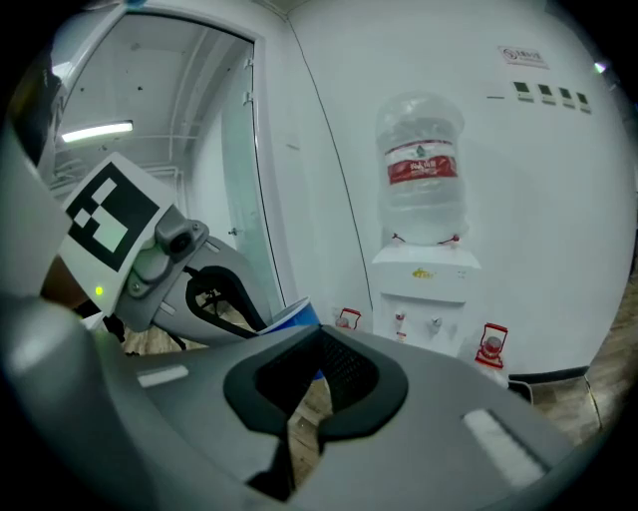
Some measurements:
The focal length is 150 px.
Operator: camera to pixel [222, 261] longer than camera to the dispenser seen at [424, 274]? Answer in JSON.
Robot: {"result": false}
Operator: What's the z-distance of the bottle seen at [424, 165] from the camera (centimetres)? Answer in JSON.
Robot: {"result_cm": 30.6}
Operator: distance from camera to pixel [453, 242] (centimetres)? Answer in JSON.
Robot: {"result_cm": 36.6}
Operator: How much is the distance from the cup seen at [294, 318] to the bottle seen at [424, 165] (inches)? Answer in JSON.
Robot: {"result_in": 17.2}
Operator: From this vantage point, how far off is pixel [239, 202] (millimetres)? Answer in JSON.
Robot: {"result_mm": 950}
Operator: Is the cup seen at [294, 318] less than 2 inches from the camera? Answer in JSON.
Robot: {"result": false}
